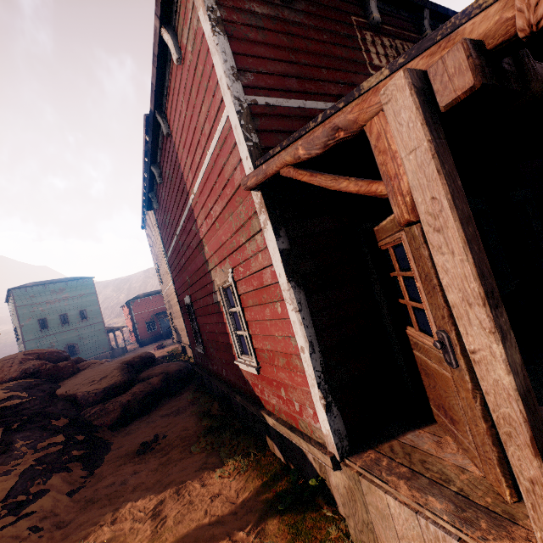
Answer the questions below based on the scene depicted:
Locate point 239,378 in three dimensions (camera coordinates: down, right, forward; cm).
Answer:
(212, -63, 536)

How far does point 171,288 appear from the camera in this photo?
57.5 ft

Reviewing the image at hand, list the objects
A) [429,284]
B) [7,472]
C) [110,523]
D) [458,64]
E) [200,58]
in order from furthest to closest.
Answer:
[7,472] → [110,523] → [200,58] → [429,284] → [458,64]

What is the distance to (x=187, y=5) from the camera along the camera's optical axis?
3.51m

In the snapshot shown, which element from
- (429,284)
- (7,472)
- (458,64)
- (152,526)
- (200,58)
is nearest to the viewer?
(458,64)

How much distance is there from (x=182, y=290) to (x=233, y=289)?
193 inches

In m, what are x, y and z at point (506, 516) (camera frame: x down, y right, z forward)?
(1.62, 1.56, 1.79)

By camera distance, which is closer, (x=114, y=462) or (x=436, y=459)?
(x=436, y=459)

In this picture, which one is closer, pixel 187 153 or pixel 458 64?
pixel 458 64

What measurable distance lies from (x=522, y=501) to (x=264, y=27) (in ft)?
17.3

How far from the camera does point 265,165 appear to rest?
8.04 ft

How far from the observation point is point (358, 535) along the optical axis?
2.81 meters

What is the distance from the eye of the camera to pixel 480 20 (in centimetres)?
110

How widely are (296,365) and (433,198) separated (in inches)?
95.1

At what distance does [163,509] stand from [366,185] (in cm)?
559

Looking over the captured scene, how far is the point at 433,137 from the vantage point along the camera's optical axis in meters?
1.24

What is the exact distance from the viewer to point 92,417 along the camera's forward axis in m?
8.35

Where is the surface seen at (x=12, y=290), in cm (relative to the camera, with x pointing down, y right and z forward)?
(215, -2916, 3055)

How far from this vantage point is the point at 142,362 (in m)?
12.1

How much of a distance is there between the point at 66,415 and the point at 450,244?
34.6 feet

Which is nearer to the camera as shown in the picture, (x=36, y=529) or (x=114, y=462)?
(x=36, y=529)

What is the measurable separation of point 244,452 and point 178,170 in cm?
586

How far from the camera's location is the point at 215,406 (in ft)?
22.8
